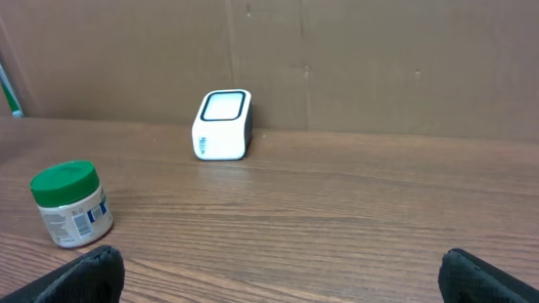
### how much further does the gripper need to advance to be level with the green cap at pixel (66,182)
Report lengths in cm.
Measured along the approach axis, the fingertips are short of the green cap at pixel (66,182) by 24.2 centimetres.

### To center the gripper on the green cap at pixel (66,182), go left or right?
Aligning the TCP with the green cap at pixel (66,182) requires a shift to the left.

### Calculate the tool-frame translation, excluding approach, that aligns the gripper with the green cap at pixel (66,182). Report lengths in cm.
To center the green cap at pixel (66,182) on the tool axis, the gripper moves 24.4 centimetres left and 12.3 centimetres down.

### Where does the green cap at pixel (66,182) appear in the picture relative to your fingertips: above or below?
In the picture, the green cap at pixel (66,182) is above the fingertips.

